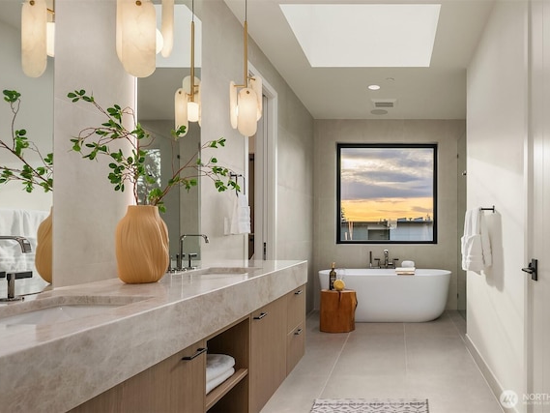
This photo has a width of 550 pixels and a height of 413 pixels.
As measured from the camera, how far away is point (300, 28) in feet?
14.9

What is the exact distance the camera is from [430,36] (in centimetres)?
489

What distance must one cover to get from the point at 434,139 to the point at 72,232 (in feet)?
19.9

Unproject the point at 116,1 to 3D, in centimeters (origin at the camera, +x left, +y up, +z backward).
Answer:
(69, 89, -249)

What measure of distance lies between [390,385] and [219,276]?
1.65m

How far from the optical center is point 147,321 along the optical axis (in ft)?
5.19

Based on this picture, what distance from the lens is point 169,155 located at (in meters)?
3.00

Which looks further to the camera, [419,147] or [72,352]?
[419,147]

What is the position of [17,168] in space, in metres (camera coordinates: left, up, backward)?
(0.83, 0.12, -1.86)

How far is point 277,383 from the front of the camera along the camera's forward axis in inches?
128

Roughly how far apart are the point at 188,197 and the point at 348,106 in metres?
3.98

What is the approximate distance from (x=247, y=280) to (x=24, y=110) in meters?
1.15

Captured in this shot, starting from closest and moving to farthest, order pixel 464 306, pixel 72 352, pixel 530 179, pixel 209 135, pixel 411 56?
pixel 72 352 < pixel 530 179 < pixel 209 135 < pixel 411 56 < pixel 464 306

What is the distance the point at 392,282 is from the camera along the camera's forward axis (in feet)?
20.9

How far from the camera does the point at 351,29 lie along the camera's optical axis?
5073 mm

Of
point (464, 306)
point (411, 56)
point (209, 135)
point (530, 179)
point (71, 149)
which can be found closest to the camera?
point (71, 149)

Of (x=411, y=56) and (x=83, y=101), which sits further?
(x=411, y=56)

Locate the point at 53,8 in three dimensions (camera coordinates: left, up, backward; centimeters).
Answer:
(81, 72, -209)

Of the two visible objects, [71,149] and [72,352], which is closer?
[72,352]

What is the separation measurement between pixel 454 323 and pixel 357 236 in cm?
184

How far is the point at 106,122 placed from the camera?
2.42 metres

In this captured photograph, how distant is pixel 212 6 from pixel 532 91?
6.40ft

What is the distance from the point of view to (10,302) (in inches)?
67.7
